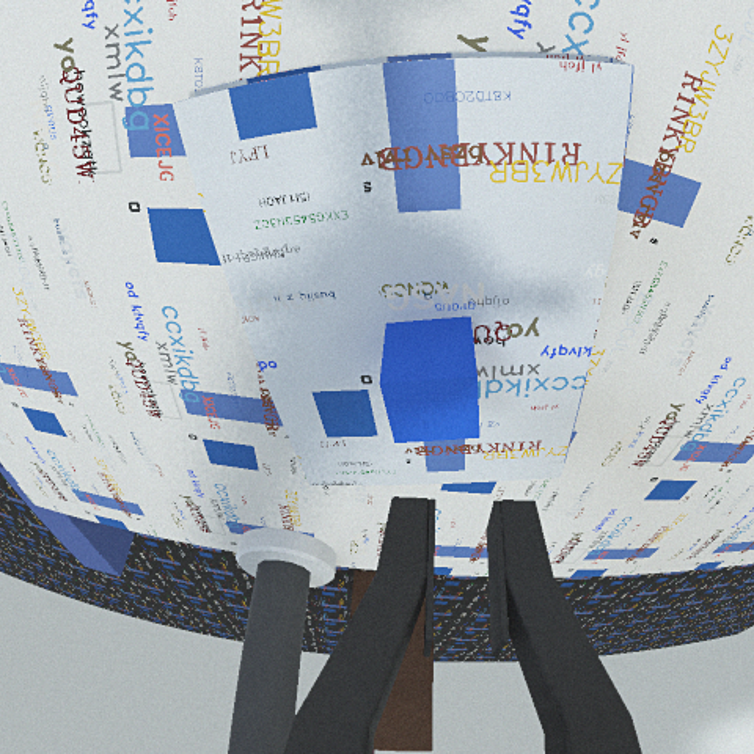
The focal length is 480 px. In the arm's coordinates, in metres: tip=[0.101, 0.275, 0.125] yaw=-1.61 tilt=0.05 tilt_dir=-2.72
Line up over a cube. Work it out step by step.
Cube: at (431, 380)
Where the gripper would land: (449, 277)
Error right in the image ≈ -0.006 m
Error up in the image ≈ -0.021 m
Image right, in the arm's axes = (cos(yaw), sin(yaw)) = (cos(-1.61), sin(-1.61)) = (-0.039, -0.999)
Image up, in the arm's axes = (-sin(yaw), cos(yaw)) = (0.999, -0.039)
Move = error right × image right + error up × image up = -0.006 × (-0.039, -0.999) + (-0.021) × (0.999, -0.039) = (-0.021, 0.007) m
Goal = tip + move = (0.101, 0.275) + (-0.021, 0.007) = (0.080, 0.282) m
Length of the move = √((-0.021)² + 0.007²) = 0.022 m
Lined up already (within 0.02 m)? 0.022 ≥ 0.02, so no
